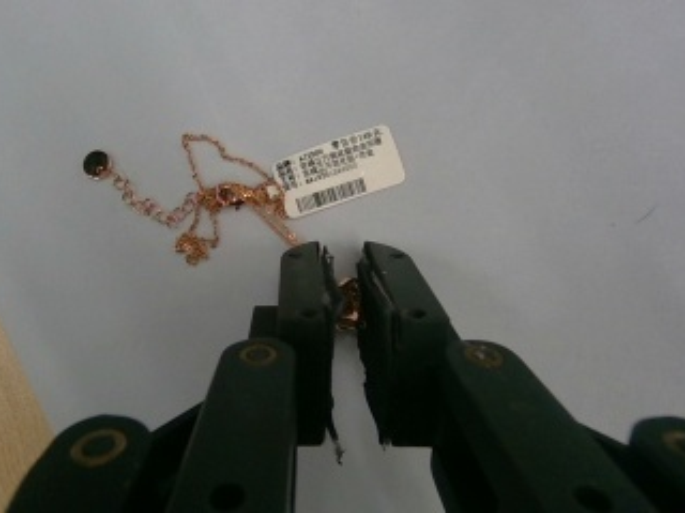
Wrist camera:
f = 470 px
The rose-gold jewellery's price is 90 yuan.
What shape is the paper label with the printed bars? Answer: It is a rectangle with rounded corners.
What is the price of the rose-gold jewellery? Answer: The rose-gold jewellery costs 90 yuan.
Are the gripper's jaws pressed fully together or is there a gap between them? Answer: There is a gap between the jaws.
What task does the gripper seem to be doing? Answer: It seems to be picking up or handling a piece of jewellery.
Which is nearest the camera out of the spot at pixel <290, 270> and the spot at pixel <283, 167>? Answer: It looks like the spot at pixel <290, 270> is nearer.
